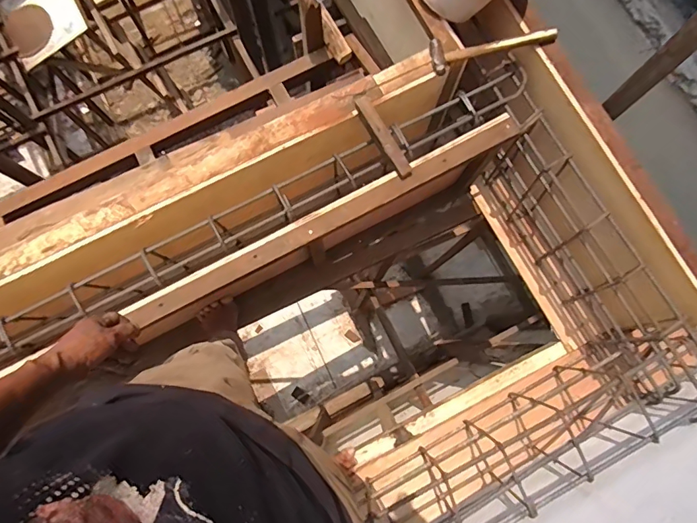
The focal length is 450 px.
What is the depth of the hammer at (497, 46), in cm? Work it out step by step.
Opposite edges: (428, 49), (556, 39)
Physical span parallel to the image plane: about 29.4 cm
Apparent span = sqrt((556 - 428)^2 + (49 - 39)^2) = 128 px
Distance from the camera = focal length * physical span / apparent span = 450 * 29.4 / 128 = 103.4 cm
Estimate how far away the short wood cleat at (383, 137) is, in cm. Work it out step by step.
Opposite edges: (357, 97), (408, 176)
Physical span parallel to the image plane: about 20.6 cm
Apparent span = sqrt((408 - 357)^2 + (176 - 97)^2) = 94 px
Distance from the camera = focal length * physical span / apparent span = 450 * 20.6 / 94 = 98.6 cm
